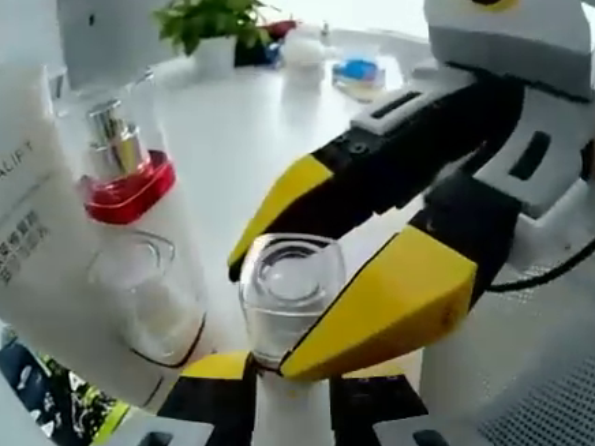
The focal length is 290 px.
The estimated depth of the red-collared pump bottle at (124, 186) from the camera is 9.2 cm.
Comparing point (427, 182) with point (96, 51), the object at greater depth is point (96, 51).
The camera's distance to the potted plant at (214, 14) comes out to 64.7 cm.
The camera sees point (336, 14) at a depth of 167.2 cm.
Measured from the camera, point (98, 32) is 181.7 cm away.
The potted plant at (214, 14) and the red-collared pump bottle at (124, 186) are 82.5 cm apart.
